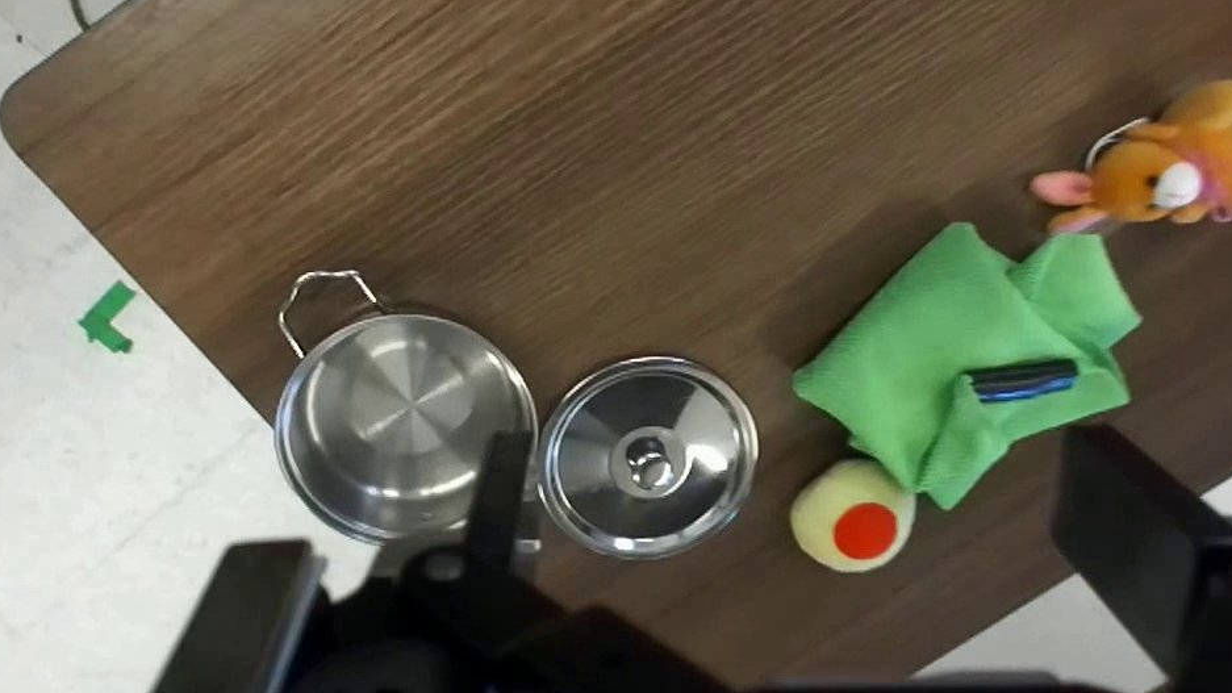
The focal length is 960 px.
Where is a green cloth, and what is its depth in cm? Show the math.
Location: (956, 342)
Endpoints: (881, 466), (1105, 245)
Size in the image = √((1105 − 881)² + (466 − 245)²) = 315 px
True size ≈ 13.3 cm
Depth = focal length × true size / size in the image = 960 × 13.3 / 315 = 40.5 cm
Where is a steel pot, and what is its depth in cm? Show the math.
Location: (402, 424)
Endpoints: (330, 526), (436, 314)
Size in the image = √((436 − 330)² + (526 − 314)²) = 237 px
True size ≈ 9.9 cm
Depth = focal length × true size / size in the image = 960 × 9.9 / 237 = 40.1 cm
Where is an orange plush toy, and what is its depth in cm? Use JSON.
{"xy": [1166, 172], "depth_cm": 37.6}
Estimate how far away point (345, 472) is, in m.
0.41
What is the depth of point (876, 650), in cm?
49.7
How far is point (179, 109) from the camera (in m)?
0.36
